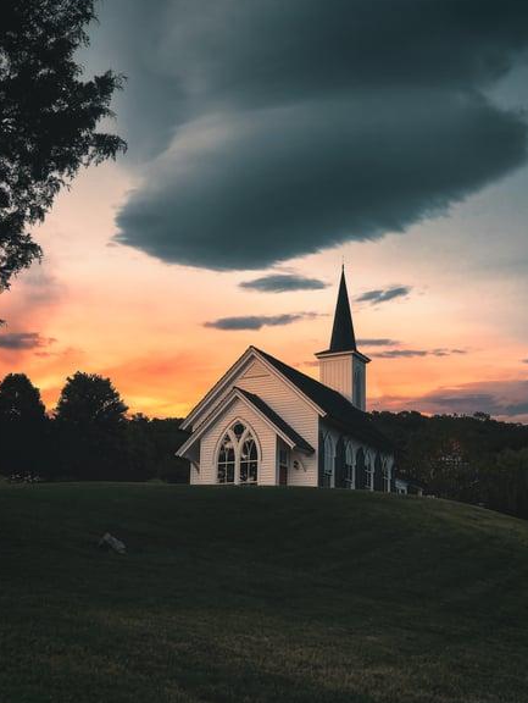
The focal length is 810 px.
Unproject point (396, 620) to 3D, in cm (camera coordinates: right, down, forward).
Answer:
(308, 624, 1900)

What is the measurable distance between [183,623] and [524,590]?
1604cm

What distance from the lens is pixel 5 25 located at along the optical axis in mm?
22563

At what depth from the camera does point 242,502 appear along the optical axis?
3422cm

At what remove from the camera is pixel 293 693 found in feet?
36.8

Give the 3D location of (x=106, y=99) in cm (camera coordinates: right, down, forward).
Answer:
(-485, -776, 2480)

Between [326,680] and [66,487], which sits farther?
[66,487]

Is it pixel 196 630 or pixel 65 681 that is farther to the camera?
pixel 196 630

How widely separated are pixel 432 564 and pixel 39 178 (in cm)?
1807

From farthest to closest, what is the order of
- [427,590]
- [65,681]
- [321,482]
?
[321,482]
[427,590]
[65,681]

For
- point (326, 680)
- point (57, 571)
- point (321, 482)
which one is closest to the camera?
point (326, 680)

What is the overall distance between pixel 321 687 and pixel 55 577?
8170 millimetres

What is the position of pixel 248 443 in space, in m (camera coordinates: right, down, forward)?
(-0.91, 5.30, 46.91)

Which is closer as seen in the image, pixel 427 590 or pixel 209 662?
pixel 209 662

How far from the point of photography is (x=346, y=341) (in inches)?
2539

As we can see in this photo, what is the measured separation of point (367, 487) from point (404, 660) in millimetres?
41537

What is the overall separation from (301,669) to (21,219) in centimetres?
1694

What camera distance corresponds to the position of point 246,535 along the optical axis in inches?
1139

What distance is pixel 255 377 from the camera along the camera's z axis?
49312 mm

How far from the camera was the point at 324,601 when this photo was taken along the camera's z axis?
790 inches

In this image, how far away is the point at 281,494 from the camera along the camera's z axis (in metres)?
36.7

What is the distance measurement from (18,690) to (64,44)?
19826 mm

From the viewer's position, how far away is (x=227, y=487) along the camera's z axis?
38156 millimetres
